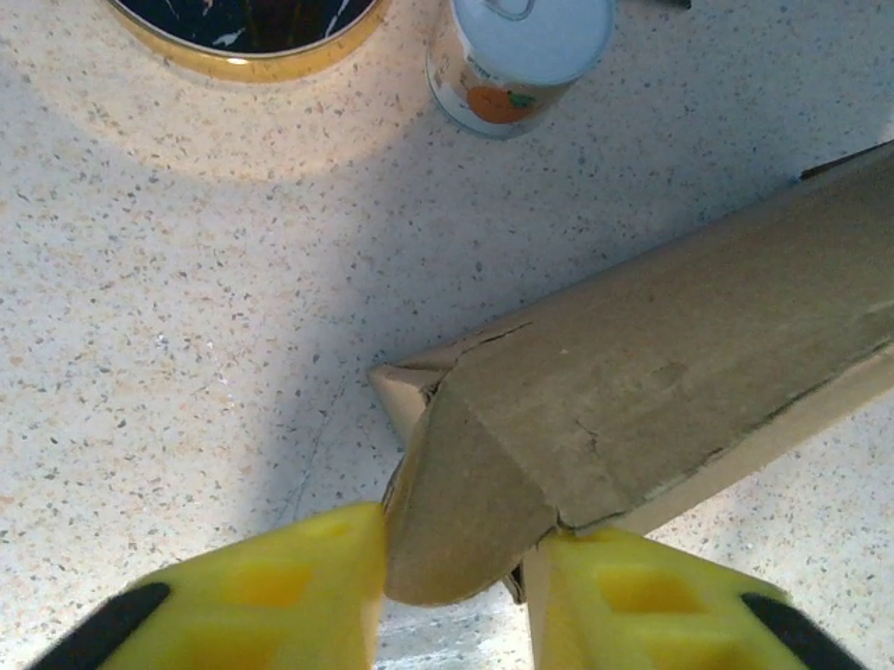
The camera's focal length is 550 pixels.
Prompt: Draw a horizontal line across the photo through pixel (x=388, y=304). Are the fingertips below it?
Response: Yes.

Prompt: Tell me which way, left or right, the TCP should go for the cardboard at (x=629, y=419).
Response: Going by the photo, right.

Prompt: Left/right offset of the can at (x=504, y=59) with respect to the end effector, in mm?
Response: 20 millimeters to the right to line up with the can at (x=504, y=59).

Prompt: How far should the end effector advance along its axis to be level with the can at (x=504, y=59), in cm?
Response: About 18.9 centimeters along the axis.

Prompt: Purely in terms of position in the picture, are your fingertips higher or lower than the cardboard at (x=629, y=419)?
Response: The fingertips are lower in the picture.

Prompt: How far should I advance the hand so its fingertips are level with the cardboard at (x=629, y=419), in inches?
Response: Looks like 0.3 inches.

